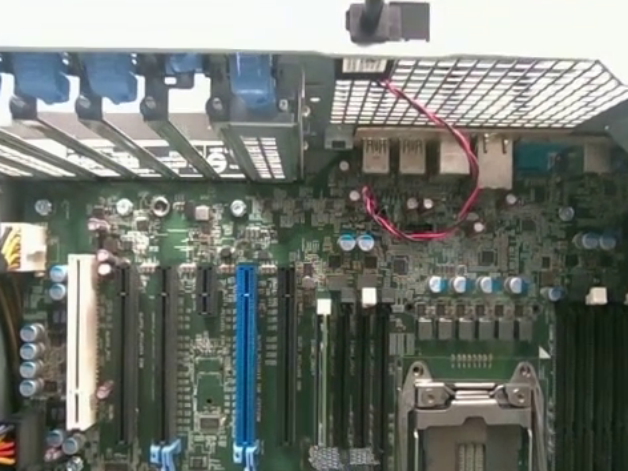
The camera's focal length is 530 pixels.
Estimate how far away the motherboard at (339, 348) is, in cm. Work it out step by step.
Real span ≈ 27.7 cm
Endpoints: (21, 375), (555, 331)
Span in the image = sqrt((555 - 21)^2 + (375 - 331)^2) = 536 px
Distance from the camera = focal length * real span / span in the image = 530 * 27.7 / 536 = 27.4 cm
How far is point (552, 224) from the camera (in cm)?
27.7
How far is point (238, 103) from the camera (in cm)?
16.3
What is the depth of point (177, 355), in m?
0.272
